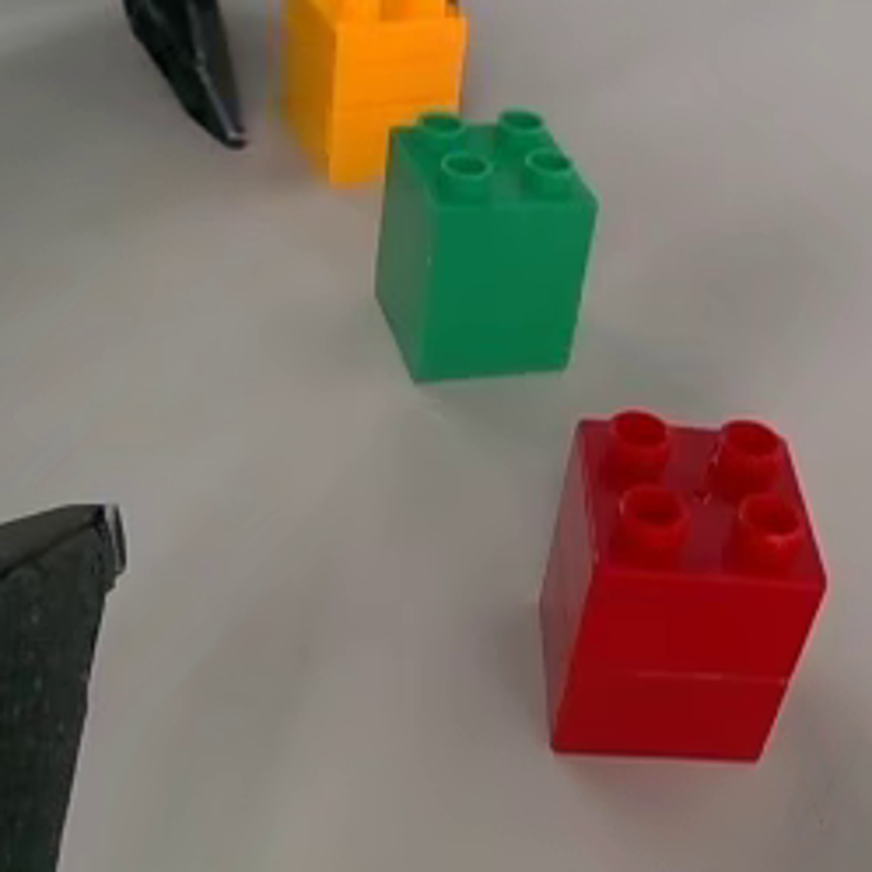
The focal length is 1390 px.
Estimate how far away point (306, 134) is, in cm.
31.4
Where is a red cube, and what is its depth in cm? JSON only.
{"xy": [684, 586], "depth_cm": 17.7}
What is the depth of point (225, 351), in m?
0.256
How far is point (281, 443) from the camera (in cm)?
23.8
